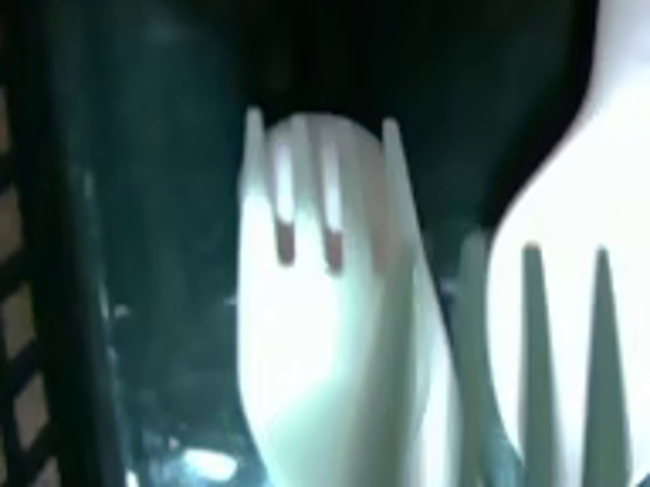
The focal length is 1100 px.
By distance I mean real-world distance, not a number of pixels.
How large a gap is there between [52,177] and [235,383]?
0.126ft

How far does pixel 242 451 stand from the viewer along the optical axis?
0.540 feet

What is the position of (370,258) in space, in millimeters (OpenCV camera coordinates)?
(6, 2, 143)

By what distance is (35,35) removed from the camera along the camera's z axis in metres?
0.148

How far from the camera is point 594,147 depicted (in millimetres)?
138

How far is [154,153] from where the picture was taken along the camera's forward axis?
0.498 ft

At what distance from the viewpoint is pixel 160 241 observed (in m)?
0.155

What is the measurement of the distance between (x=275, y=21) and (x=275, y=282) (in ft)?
0.112

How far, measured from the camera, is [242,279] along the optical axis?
0.151m

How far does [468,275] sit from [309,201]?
0.024m

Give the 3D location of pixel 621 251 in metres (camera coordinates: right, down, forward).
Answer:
(0.038, 0.001, 0.139)

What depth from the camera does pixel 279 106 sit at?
5.89 inches

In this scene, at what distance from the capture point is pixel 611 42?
13.8 cm

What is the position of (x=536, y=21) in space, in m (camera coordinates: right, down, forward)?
(0.029, -0.030, 0.145)

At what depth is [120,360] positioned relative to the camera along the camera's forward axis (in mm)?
160

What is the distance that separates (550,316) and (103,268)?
0.062 metres

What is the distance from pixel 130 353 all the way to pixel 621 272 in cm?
7.0
